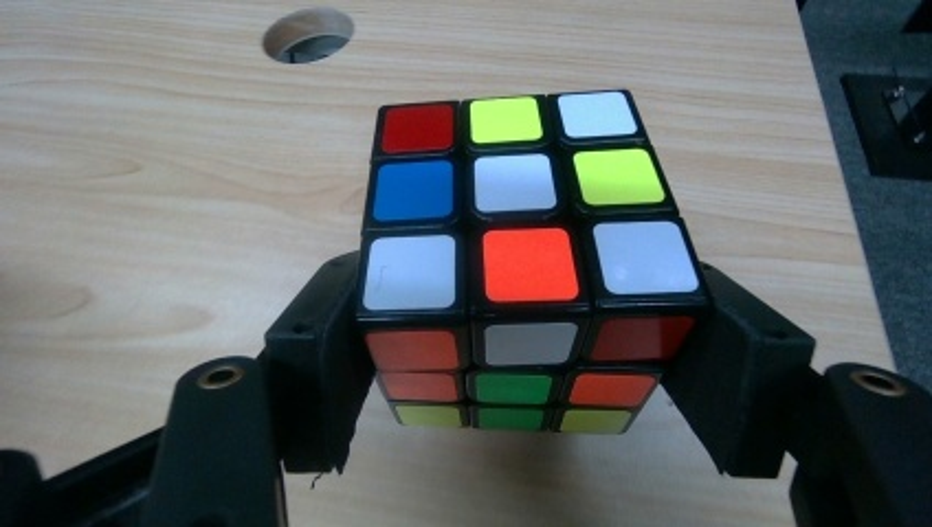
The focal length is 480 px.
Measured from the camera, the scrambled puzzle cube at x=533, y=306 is 7.1 cm away.
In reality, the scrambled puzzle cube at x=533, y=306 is 5.3 cm wide.
